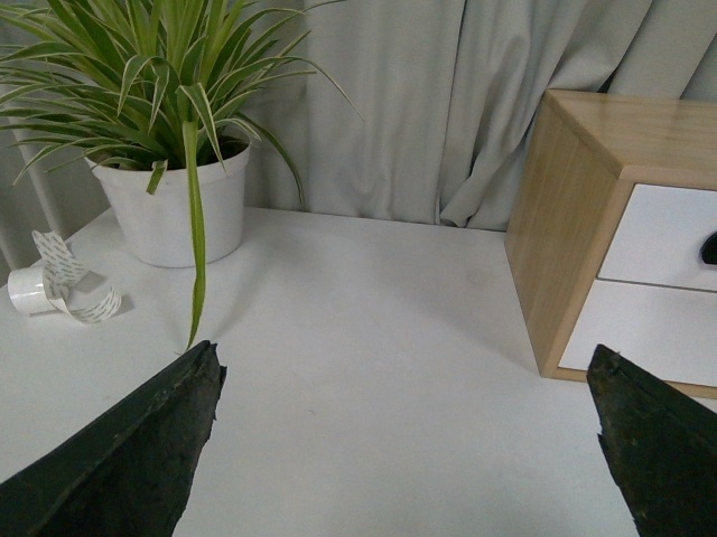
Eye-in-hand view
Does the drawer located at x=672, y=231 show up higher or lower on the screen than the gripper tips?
Higher.

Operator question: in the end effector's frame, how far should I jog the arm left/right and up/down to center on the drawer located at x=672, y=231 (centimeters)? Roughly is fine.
Right 21 cm; down 6 cm.

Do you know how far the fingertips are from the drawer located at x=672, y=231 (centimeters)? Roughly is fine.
31 cm.

